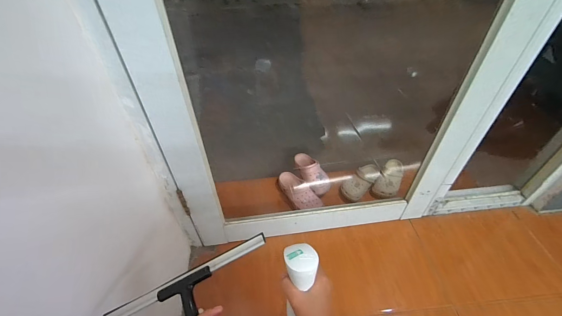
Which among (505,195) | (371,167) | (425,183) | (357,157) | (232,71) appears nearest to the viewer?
(425,183)

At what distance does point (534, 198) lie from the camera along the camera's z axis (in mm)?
1048

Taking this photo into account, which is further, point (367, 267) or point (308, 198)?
point (308, 198)

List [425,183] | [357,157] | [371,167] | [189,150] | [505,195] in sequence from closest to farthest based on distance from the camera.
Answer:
[189,150] < [425,183] < [505,195] < [371,167] < [357,157]

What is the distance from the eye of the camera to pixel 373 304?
2.719ft

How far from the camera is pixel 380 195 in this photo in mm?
1280

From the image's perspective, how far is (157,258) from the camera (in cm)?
64.5

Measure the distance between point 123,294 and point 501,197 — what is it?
130.4 cm

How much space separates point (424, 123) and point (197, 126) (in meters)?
1.704

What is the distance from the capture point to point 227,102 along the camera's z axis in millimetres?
2410

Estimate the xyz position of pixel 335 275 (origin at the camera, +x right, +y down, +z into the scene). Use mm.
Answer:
(182, 390, 900)

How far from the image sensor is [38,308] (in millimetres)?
340

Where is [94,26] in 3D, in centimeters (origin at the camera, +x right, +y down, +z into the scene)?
(-30.1, -21.2, 43.6)

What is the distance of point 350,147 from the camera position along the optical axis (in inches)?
70.55

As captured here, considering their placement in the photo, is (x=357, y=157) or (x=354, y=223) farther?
(x=357, y=157)

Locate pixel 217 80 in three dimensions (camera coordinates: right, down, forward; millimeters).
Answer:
(-613, -753, 2634)

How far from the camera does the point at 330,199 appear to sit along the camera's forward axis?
4.215 feet

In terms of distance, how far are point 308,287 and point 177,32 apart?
2.208 m

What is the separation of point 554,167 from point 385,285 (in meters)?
0.742

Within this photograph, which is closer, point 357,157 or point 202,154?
point 202,154

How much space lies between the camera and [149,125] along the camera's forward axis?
58.4cm

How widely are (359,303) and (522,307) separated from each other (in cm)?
48.7

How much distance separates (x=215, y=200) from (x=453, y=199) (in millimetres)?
892
